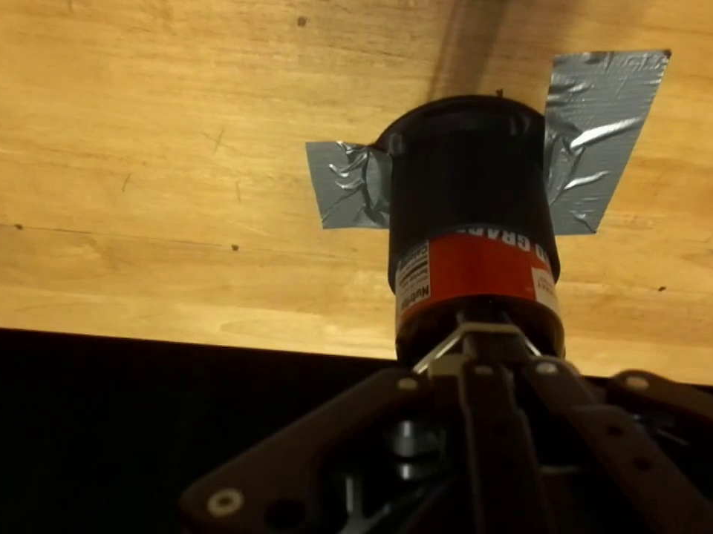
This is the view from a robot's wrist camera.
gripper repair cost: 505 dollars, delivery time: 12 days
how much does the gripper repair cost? the gripper repair costs 505 dollars.
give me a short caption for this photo gripper at a taped-down black holder
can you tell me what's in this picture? a robot gripper is reaching toward a container with a red-orange label that sits in a black holder taped to a wooden surface.
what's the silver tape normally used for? it's normally used for sticking, sealing or holding things in place.
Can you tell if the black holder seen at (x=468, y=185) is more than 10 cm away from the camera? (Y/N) Y
